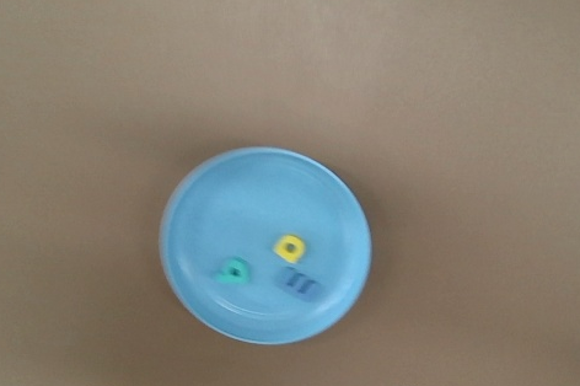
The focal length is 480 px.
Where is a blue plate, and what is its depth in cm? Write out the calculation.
Pixel: (266, 240)
Endpoints: (161, 245), (370, 245)
Apparent size = 370 - 161 = 209 px
Actual size: about 19.7 cm
Depth = focal length * actual size / apparent size = 480 * 19.7 / 209 = 45.2 cm
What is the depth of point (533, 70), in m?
0.425
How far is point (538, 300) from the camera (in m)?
0.488
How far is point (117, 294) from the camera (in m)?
0.498
